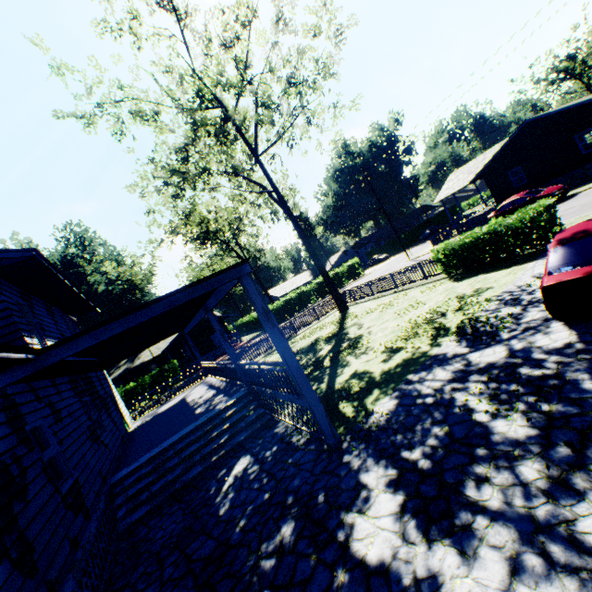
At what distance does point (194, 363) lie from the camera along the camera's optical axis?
42531mm

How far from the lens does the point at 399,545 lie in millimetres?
3695

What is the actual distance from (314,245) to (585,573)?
77.7 metres

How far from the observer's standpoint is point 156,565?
5703 millimetres

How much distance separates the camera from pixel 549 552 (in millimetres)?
2879

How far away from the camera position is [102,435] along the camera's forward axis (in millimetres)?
10422

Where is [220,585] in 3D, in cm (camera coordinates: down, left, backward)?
(440, 115, -451)

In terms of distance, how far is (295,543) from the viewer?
4527 millimetres

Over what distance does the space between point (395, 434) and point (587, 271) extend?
4657mm

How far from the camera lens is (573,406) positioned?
431 centimetres

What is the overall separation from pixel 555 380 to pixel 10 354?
26.7 ft

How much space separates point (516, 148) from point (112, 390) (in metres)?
36.6

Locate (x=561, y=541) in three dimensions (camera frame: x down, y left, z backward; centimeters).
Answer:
(242, -262, -291)

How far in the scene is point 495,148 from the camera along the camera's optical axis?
3145 cm

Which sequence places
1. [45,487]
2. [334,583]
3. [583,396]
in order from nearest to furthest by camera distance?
1. [334,583]
2. [583,396]
3. [45,487]

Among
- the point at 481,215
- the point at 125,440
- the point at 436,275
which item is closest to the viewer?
the point at 125,440

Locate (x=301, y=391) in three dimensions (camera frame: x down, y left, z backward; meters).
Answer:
(2.08, -0.11, -6.42)

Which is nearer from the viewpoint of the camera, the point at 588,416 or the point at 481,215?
the point at 588,416

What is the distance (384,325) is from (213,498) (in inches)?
379

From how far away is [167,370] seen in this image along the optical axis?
3528 cm

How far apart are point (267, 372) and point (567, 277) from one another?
6.93 m

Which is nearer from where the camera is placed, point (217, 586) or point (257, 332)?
point (217, 586)

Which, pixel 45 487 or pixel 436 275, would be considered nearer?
pixel 45 487
